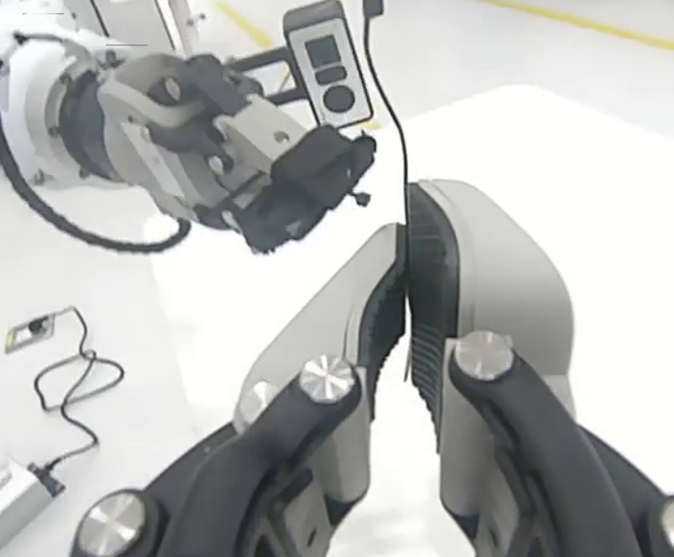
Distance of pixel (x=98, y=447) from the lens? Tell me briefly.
It's about 56.2 in away.

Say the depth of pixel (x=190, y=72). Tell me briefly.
Close to 9.2 in.

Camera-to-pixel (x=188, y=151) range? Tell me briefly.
The camera is 9.4 in from pixel (x=188, y=151).

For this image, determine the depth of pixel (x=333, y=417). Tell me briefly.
Maybe 3.3 in.

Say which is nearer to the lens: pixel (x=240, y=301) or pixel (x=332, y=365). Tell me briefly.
Pixel (x=332, y=365) is nearer the lens.

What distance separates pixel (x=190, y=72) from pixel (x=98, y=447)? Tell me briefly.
I'd say 53.4 in.

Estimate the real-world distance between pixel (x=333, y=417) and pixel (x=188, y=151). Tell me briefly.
It comes to 7.1 in.

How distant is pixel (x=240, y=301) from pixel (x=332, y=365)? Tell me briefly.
Looks like 19.6 in.

